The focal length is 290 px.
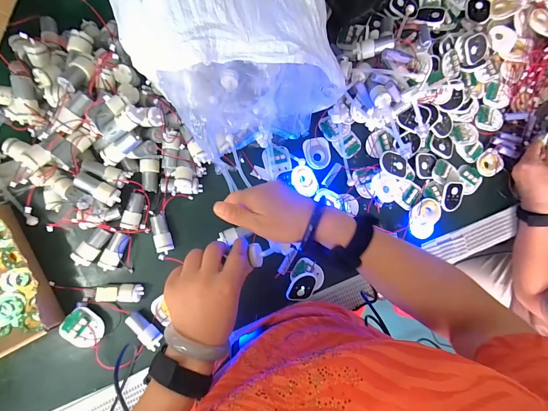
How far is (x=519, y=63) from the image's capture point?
1.913 feet

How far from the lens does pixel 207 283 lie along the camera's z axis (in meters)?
0.298

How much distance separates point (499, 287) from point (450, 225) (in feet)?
0.927

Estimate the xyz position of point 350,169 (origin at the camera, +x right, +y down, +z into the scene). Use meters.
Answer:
(0.146, -0.068, 0.545)

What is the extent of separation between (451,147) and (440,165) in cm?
4.8

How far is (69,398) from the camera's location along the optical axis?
0.440 meters

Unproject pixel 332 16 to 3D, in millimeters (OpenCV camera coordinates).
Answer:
(113, -362, 557)

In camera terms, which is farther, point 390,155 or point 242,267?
point 390,155

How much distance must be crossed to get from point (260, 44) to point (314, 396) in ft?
1.272

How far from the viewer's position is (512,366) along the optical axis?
21.4 centimetres

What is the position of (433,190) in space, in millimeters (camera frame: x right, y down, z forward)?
(311, -30, 559)

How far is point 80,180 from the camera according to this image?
16.33 inches

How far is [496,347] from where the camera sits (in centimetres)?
24.5

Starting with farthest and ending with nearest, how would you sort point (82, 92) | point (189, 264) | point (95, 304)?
point (95, 304)
point (82, 92)
point (189, 264)

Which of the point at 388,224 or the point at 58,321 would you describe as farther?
the point at 388,224

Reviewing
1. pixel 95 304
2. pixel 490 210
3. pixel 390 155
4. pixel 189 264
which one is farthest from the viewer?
pixel 490 210

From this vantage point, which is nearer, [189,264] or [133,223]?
[189,264]

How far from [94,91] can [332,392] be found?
0.487 meters

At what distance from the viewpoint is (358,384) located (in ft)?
0.673

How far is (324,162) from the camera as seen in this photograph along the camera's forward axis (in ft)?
1.753

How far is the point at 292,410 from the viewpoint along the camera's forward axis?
8.40 inches

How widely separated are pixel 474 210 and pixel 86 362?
753mm

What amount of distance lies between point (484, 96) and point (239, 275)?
61.6 cm
